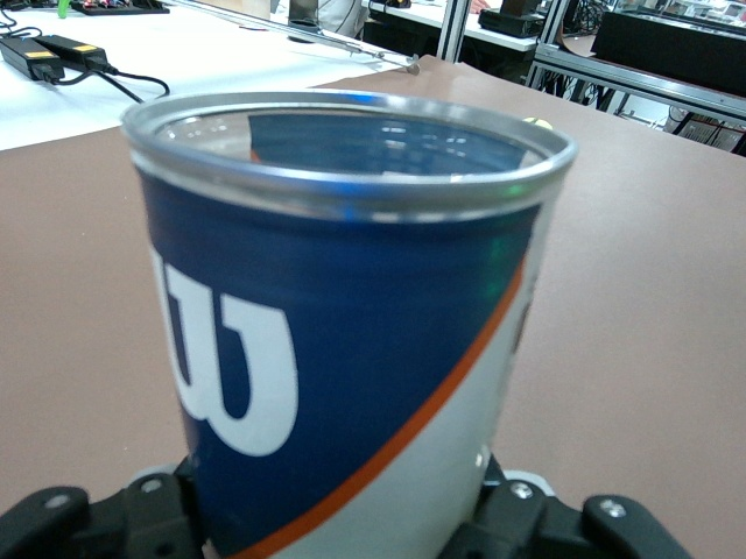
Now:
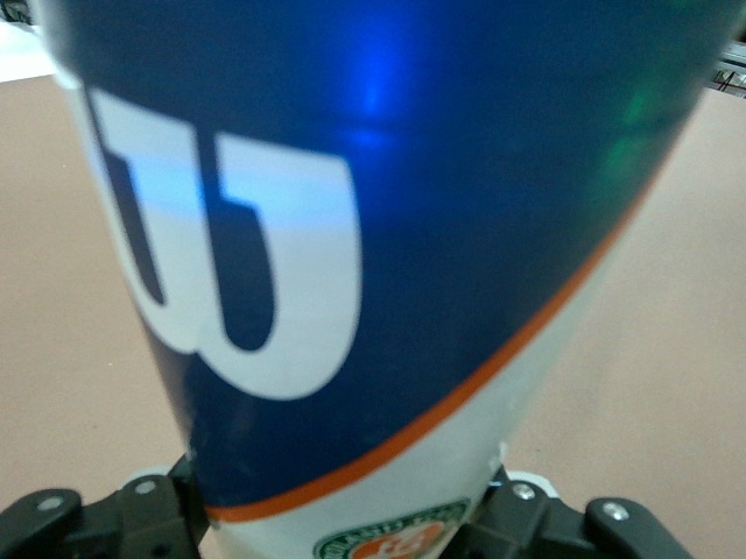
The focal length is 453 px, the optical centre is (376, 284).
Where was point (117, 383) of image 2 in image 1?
[129, 468]
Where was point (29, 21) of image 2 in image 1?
[53, 81]
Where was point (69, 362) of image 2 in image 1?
[83, 445]
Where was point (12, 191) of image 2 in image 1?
[32, 261]
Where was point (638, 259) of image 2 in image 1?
[635, 328]
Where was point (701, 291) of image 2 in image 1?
[697, 363]
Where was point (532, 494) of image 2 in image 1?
on the gripper
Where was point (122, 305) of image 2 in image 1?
[136, 383]
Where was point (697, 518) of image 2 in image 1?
out of view
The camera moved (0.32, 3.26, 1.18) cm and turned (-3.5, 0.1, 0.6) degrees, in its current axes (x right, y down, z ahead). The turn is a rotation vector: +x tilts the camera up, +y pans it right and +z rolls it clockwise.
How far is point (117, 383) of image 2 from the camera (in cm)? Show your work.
In image 1: (129, 468)
Lens distortion: small
Corrected for the turn = (129, 468) rotated by (3.5, -0.1, -0.6) degrees = (135, 439)
Parallax in y = 439 − 383 = 56 px
Pixels from centre = 439 − 284 = 155 px
Depth = (focal length × move down − pixels from centre × move ahead) ÷ parallax = (453 × 3.26 − 155 × 1.18) ÷ 56 = (1476.78 − 182.9) ÷ 56 = 1293.88 ÷ 56 = 23.1 cm
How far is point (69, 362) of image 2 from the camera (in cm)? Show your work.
In image 1: (83, 445)
Lens distortion: small
Corrected for the turn = (83, 445) rotated by (3.5, -0.1, -0.6) degrees = (89, 418)
Parallax in y = 418 − 362 = 56 px
Pixels from centre = 418 − 284 = 134 px
Depth = (focal length × move down − pixels from centre × move ahead) ÷ parallax = (453 × 3.26 − 134 × 1.18) ÷ 56 = (1476.78 − 158.12) ÷ 56 = 1318.66 ÷ 56 = 23.5 cm
